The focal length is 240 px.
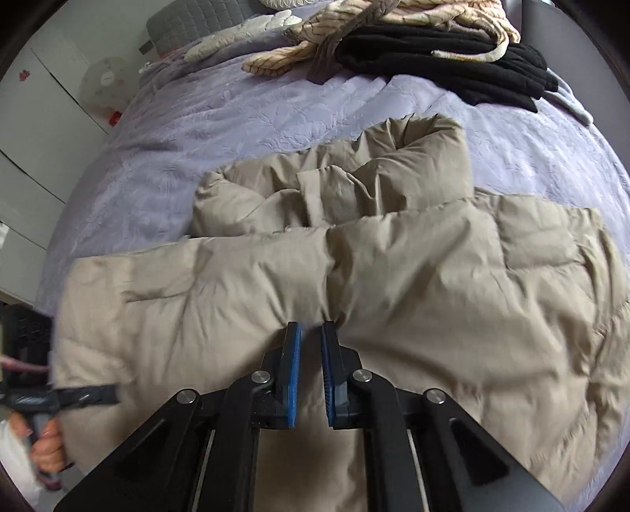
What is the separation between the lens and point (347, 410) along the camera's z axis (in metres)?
0.065

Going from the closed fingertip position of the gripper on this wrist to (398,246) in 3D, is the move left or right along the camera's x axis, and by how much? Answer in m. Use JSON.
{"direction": "right", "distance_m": 0.043}

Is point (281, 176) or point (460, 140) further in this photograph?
point (281, 176)

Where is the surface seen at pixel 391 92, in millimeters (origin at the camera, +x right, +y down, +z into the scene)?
(125, -264, 281)

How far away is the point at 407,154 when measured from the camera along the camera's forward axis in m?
0.144

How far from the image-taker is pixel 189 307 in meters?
0.130

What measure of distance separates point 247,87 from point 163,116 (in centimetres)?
28.6

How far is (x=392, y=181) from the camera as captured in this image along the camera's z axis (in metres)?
0.137

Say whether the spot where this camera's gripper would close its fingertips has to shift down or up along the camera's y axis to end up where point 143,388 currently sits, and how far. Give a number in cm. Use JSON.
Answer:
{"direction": "down", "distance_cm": 4.5}

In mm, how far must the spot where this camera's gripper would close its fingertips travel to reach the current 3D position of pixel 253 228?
82

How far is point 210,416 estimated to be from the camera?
0.199 feet

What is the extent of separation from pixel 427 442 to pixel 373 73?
0.465 m

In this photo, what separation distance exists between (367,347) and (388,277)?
0.114ft

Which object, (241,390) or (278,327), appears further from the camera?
(278,327)

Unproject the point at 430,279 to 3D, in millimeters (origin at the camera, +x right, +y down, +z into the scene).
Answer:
(58, 5, 107)

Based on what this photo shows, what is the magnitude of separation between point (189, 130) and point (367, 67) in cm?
33.9

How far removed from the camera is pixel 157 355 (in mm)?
127

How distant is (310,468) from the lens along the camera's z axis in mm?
85

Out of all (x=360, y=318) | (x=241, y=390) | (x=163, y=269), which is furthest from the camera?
(x=163, y=269)

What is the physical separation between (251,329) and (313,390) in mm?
43

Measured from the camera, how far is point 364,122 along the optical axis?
0.882 ft

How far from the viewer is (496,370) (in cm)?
8.5

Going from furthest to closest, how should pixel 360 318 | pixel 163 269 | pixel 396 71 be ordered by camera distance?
pixel 396 71, pixel 163 269, pixel 360 318

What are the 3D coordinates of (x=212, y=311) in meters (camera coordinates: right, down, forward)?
(-0.052, 0.023, 0.123)

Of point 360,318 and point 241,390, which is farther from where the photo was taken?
point 360,318

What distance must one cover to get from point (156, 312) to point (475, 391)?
193 millimetres

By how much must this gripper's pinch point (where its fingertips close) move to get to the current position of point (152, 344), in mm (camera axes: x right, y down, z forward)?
(-103, 13, 1)
